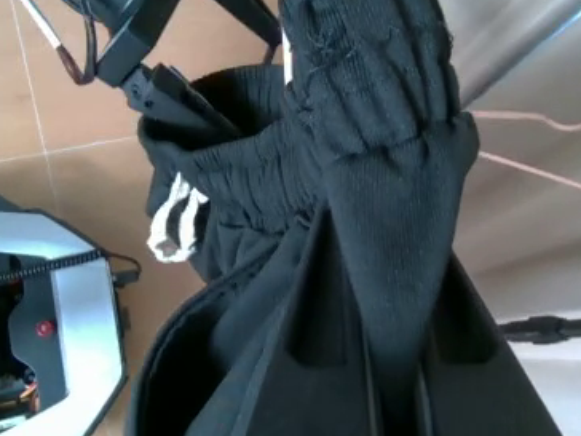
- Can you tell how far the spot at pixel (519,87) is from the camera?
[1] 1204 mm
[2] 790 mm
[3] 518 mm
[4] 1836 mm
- 2
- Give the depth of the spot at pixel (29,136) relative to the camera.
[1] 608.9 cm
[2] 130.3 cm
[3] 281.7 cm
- 2
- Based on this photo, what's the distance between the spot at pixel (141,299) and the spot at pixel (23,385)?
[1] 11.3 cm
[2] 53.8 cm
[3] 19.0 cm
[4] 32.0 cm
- 4
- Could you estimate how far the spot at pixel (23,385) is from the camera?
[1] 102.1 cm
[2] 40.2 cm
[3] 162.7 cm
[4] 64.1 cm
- 1
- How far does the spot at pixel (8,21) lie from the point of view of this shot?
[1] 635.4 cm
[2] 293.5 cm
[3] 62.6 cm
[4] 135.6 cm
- 4
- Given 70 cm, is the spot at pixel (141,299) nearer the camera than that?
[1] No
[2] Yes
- 1
